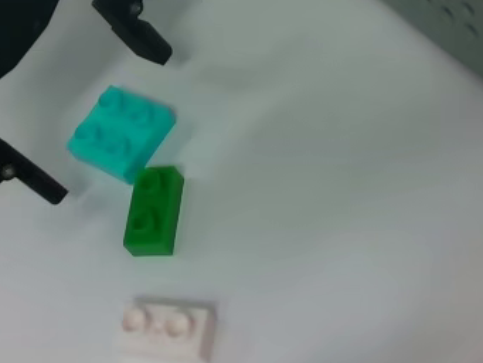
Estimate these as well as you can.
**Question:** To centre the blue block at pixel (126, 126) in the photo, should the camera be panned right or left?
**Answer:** left

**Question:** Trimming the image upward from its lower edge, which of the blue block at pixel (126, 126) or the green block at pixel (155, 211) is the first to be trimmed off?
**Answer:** the green block

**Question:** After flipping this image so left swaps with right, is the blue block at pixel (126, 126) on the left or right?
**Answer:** right

